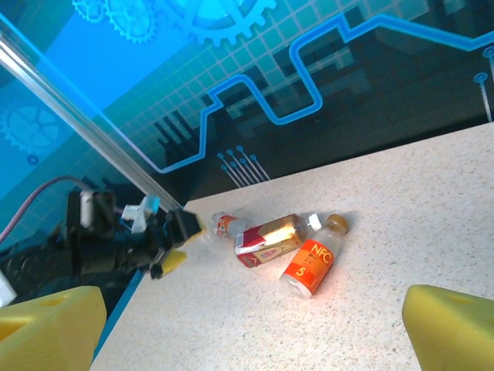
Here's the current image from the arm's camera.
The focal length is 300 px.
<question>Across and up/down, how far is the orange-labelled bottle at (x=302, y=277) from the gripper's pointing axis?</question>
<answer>To center the orange-labelled bottle at (x=302, y=277) on the tool axis, the gripper moves 8.4 cm to the right and 26.7 cm down.</answer>
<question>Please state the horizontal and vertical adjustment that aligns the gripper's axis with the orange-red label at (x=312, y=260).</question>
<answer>Aligning the claw with the orange-red label at (x=312, y=260) in the gripper's frame takes 10.3 cm to the right and 25.2 cm down.</answer>
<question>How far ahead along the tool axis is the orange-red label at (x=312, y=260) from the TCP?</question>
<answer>32.4 cm in the pointing direction.</answer>
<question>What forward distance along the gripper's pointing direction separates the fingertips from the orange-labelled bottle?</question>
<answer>It's 30.0 cm.</answer>
